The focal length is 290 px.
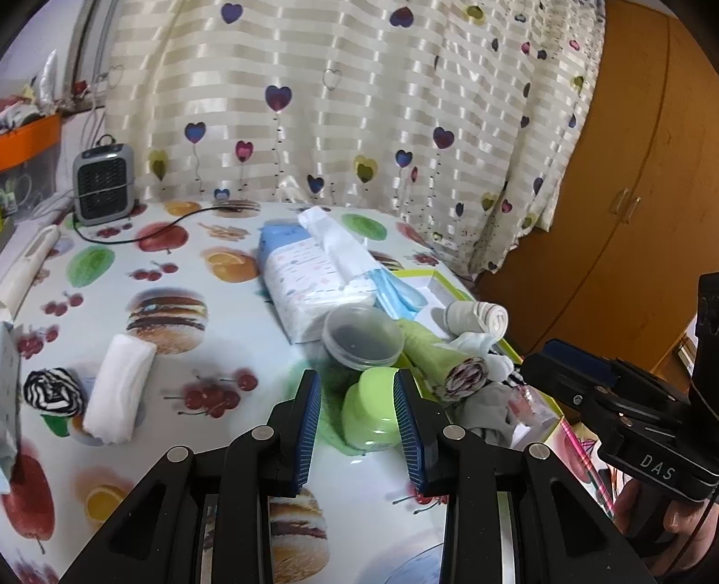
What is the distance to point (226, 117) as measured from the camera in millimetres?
471

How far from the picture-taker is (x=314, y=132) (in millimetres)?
573

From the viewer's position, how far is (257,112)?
0.512m

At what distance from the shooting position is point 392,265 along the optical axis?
46.1cm

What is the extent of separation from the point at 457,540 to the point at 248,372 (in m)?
0.234

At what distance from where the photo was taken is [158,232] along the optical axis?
0.359 meters

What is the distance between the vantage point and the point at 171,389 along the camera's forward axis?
0.197 meters

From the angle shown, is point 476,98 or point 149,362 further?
point 476,98

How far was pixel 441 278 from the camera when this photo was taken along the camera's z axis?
41.1 cm

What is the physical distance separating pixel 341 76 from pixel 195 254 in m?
0.482

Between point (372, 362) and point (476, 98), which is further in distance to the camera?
point (476, 98)

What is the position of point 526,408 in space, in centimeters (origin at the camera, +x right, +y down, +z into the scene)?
(17.0, 11.6, 23.9)

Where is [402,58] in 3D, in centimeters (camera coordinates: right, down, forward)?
(10.0, -53.9, 49.3)

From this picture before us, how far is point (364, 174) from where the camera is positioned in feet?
2.318

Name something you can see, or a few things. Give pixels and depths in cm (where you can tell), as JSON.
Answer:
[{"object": "fruit-printed tabletop", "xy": [244, 332], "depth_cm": 27.3}, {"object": "white roll", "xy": [118, 390], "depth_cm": 15.8}, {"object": "striped roll", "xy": [53, 391]}]

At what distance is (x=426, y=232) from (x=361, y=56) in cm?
58.1

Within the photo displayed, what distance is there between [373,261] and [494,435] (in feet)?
0.641

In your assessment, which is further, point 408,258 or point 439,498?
point 408,258
